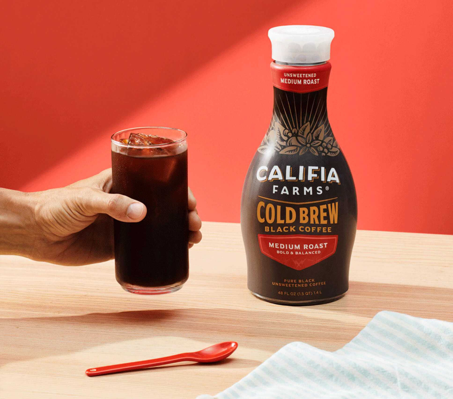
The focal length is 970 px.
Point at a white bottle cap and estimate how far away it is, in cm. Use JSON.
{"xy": [300, 43], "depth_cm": 84.6}
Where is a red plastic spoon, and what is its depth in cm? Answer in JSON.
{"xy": [192, 356], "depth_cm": 79.7}
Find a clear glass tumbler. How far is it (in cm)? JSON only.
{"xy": [164, 207], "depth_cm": 85.3}
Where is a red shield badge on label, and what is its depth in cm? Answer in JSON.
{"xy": [297, 248], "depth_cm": 87.6}
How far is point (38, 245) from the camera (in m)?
0.99
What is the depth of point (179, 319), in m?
0.88
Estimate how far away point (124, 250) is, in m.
0.86
